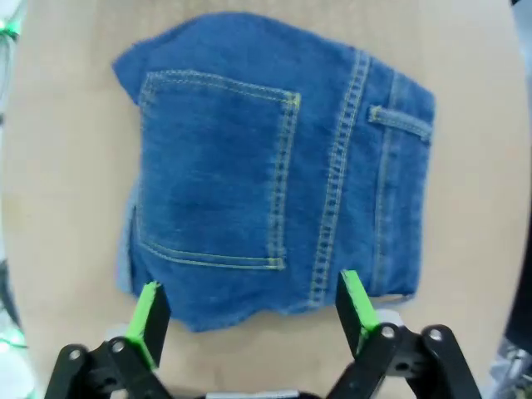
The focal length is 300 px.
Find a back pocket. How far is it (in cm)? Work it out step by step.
Pixel: (219, 133)
Edges: (204, 265), (222, 77)
Size in pixels = √((222 − 204)² + (265 − 77)²) = 189 px
Real size ≈ 12.9 cm
Depth = focal length × real size ÷ size in pixels = 300 × 12.9 ÷ 189 = 20.5 cm
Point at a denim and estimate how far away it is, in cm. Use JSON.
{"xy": [285, 141], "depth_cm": 21.5}
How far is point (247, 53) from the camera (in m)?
0.194
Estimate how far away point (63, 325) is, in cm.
27.2
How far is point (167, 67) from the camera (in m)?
0.178
